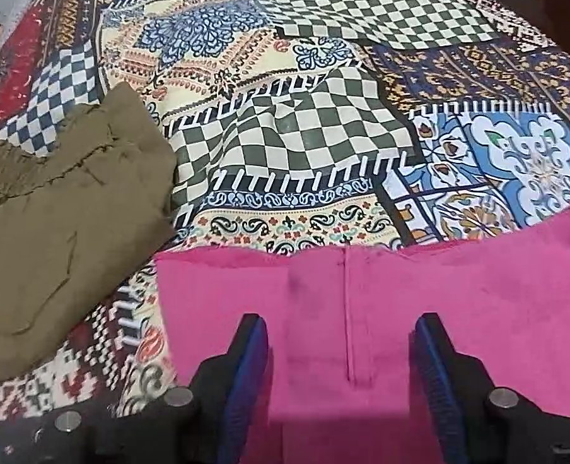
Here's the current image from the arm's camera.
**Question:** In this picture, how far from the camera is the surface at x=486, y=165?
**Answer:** Roughly 25.2 cm from the viewpoint.

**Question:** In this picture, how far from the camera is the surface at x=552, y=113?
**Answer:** Roughly 29.0 cm from the viewpoint.

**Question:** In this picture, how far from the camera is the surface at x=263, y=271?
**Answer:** Roughly 17.4 cm from the viewpoint.

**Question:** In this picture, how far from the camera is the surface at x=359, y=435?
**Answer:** Roughly 11.1 cm from the viewpoint.

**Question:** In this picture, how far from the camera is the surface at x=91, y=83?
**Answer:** Roughly 32.1 cm from the viewpoint.

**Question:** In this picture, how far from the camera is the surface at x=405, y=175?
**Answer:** Roughly 23.6 cm from the viewpoint.

